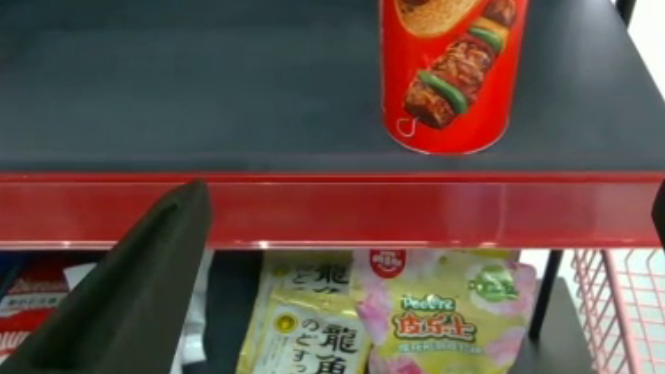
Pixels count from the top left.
[INFO] measured depth of the spot at [548, 305] (mm): 1158
[INFO] closest to lens, the spot at [476, 62] or the spot at [286, 288]: spot at [476, 62]
[INFO] the spot at [54, 291] to the spot at [357, 16] depth separation (mm): 333
[INFO] straight-line distance the spot at [54, 291] to the spot at [357, 16] (mm): 544
[INFO] the spot at [34, 2] camera range (mm): 452
[INFO] the spot at [642, 192] distance from viewpoint (mm): 279
